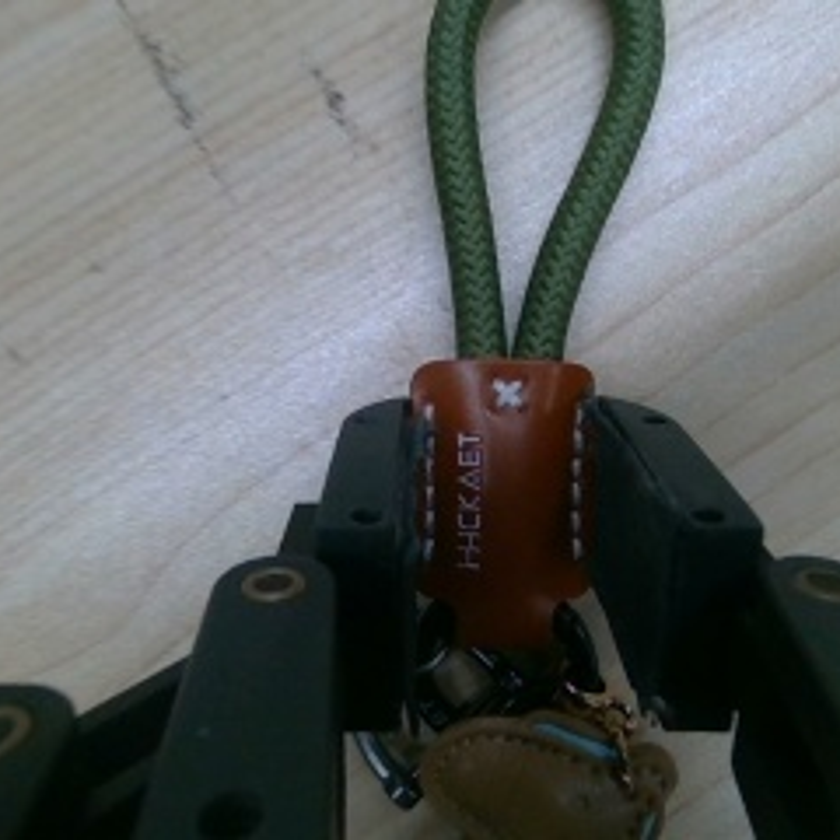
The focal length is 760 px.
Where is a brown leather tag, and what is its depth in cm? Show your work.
Location: (502, 526)
Edge pixels: (504, 358), (504, 649)
Size in the image = 649 - 358 = 291 px
True size ≈ 3.4 cm
Distance from the camera = focal length × true size / size in the image = 760 × 3.4 / 291 = 8.9 cm
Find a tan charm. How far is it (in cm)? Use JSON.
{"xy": [540, 778], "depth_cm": 8.0}
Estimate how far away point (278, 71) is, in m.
0.114
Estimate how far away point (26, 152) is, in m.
0.117
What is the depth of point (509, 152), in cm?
11.3
